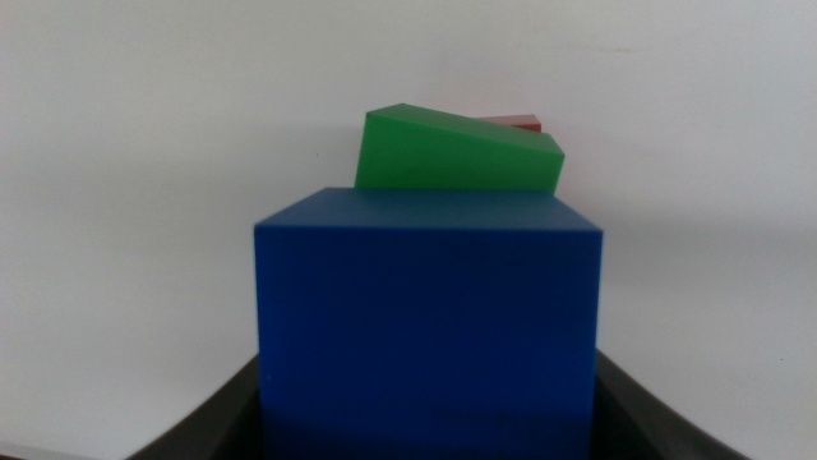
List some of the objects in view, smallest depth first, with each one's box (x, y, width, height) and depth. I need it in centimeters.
green block: [355, 105, 209, 88]; 14.3 cm
red block: [479, 114, 62, 18]; 21.9 cm

